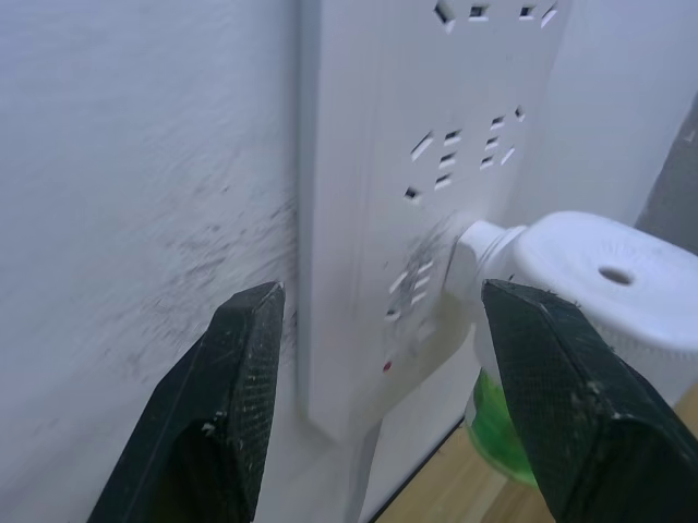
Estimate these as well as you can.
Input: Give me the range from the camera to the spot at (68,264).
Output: Its depth is about 8.7 centimetres.
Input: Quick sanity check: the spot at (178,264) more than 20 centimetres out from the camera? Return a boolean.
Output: false
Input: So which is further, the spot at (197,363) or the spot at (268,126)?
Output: The spot at (268,126) is deeper.
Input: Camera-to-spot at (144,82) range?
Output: 8.1 centimetres from the camera.
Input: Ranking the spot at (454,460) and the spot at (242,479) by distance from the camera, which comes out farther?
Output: I think the spot at (454,460).
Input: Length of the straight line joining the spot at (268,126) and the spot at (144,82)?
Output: Just about 2.9 centimetres.
